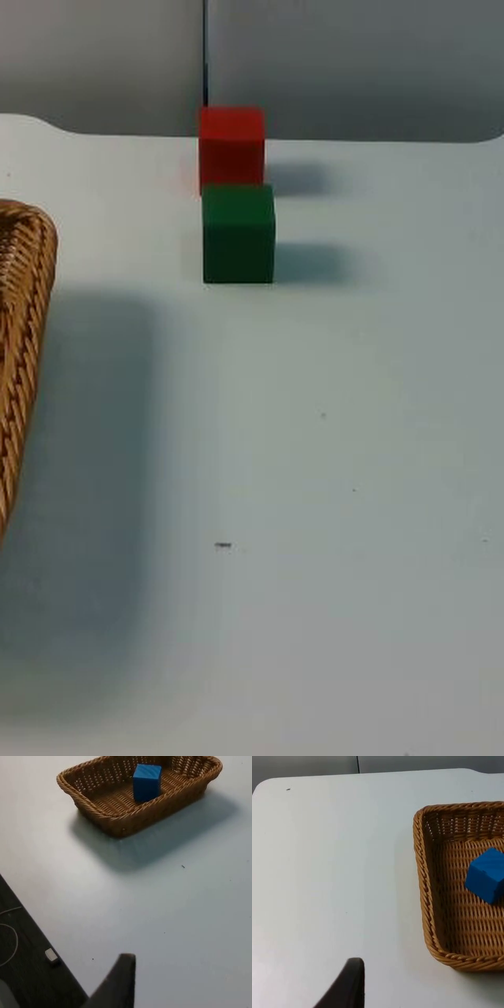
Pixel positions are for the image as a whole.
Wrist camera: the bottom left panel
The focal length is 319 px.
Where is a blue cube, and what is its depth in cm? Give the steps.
Pixel: (146, 781)
Opposite edges: (133, 782), (160, 784)
Size in the image = √((160 − 133)² + (784 − 782)²) = 27 px
True size ≈ 5.3 cm
Distance from the camera = focal length × true size ÷ size in the image = 319 × 5.3 ÷ 27 = 62.6 cm
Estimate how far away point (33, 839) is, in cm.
59.1
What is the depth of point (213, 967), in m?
0.42
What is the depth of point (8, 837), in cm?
59.4
